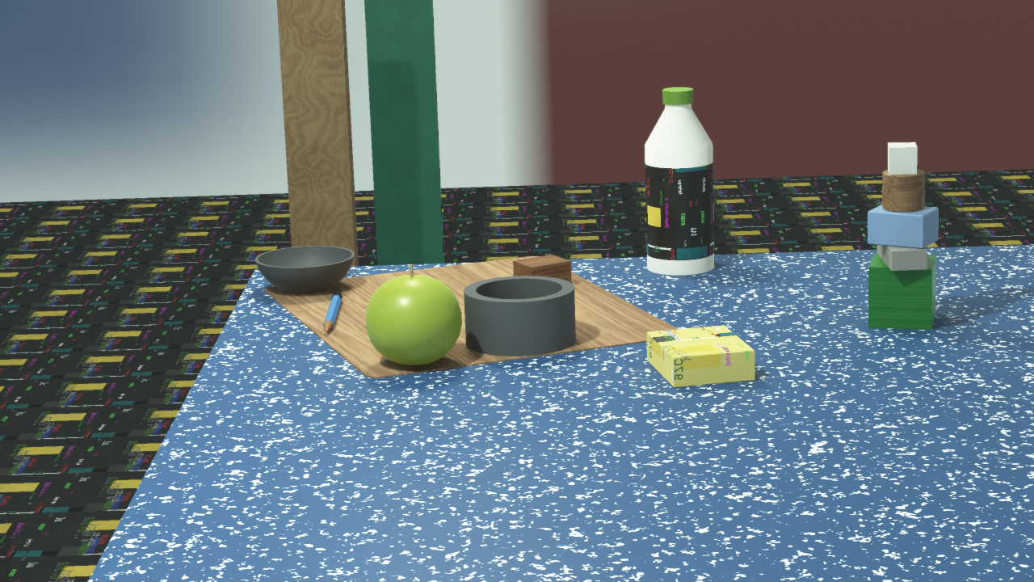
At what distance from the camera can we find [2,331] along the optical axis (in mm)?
5057

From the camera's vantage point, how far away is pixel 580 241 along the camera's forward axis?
5.798 metres

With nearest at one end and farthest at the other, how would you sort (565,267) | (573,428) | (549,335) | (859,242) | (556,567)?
1. (556,567)
2. (573,428)
3. (549,335)
4. (565,267)
5. (859,242)

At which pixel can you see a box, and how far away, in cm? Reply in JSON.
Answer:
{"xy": [700, 356], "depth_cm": 175.1}

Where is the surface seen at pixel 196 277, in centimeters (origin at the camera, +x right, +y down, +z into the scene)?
(-82.1, -3.4, 553.3)

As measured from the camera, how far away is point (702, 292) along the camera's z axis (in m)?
2.063

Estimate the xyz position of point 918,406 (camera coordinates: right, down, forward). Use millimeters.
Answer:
(313, 90, 1679)

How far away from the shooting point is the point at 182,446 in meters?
1.644

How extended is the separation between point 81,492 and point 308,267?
1.956m

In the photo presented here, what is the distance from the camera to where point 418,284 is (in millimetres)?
1814

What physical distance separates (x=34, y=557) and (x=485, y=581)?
2.379 meters

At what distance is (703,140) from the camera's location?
211.6cm

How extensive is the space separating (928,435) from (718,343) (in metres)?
0.231

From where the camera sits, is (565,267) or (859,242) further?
(859,242)

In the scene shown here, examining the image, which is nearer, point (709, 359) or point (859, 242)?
point (709, 359)

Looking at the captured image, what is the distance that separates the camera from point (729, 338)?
1797 millimetres

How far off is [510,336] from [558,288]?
0.080 metres

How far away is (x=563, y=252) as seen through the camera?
5.672m
